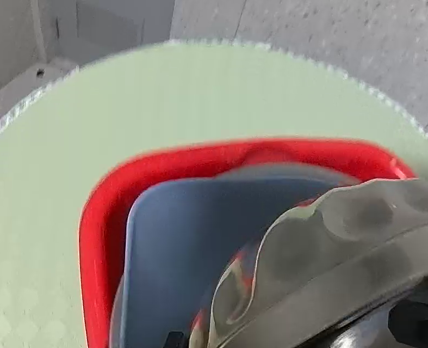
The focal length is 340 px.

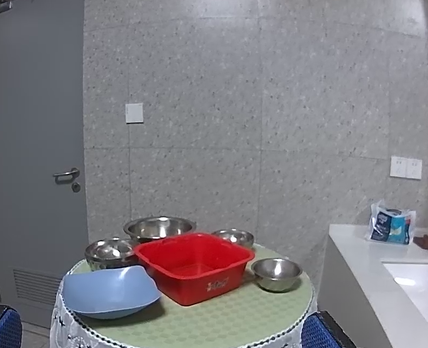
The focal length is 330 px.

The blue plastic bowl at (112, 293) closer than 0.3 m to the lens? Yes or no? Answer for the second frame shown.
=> no
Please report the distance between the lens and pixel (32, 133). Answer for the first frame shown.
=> 0.316 m
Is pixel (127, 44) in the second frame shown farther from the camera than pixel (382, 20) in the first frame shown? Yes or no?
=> yes
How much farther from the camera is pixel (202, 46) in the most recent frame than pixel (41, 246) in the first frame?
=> 1.235 m
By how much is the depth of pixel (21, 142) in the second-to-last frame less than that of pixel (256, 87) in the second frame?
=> 1.164 m
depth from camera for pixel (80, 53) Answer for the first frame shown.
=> 1.270 m
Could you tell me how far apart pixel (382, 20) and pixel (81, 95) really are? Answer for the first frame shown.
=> 0.527 m
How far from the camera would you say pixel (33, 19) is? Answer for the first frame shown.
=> 1.358 m
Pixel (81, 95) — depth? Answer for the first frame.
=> 0.350 m
